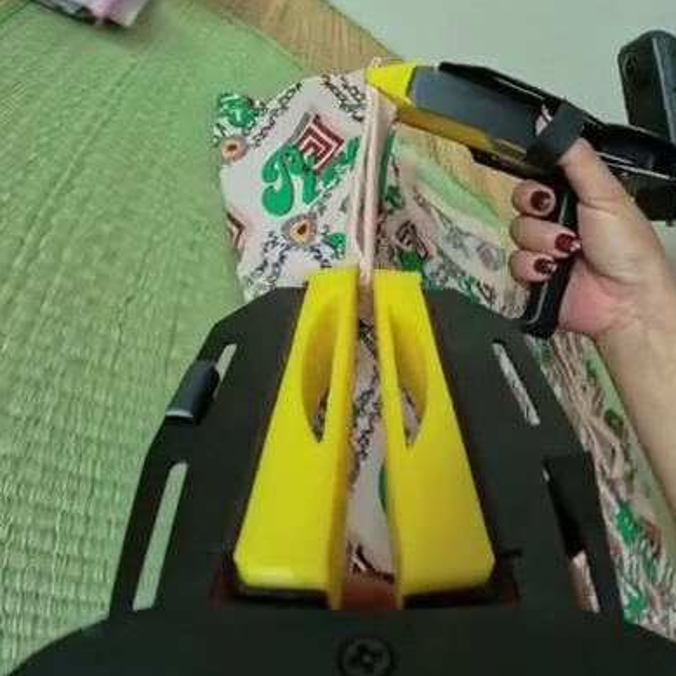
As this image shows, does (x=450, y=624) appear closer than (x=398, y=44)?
Yes

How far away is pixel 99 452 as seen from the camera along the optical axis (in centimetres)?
17.8

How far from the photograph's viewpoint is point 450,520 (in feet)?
0.230

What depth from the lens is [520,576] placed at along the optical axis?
2.44 inches

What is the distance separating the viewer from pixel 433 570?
6.5cm

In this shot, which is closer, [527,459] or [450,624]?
[450,624]

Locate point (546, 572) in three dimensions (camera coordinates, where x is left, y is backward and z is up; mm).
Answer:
(-29, -62, -34)

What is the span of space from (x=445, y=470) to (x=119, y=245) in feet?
0.687

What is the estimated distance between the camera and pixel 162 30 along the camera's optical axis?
13.87 inches

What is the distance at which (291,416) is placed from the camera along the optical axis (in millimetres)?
85

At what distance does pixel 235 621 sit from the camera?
54 mm

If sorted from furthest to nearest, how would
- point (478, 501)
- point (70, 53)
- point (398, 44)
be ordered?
point (398, 44)
point (70, 53)
point (478, 501)

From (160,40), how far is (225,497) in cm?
40.1

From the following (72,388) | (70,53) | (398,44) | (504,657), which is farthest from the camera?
(398,44)

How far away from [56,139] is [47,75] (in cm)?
6.4

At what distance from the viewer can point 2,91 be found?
0.736ft

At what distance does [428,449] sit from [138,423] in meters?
0.153

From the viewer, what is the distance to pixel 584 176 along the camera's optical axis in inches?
8.09

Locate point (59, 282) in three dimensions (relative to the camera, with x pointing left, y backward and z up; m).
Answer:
(0.125, -0.199, 0.023)

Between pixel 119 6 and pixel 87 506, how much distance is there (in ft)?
1.183

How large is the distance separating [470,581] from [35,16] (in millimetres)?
406

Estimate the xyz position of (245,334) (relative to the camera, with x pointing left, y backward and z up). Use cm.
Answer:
(1.9, -10.1, 0.1)

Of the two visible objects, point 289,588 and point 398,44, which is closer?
point 289,588
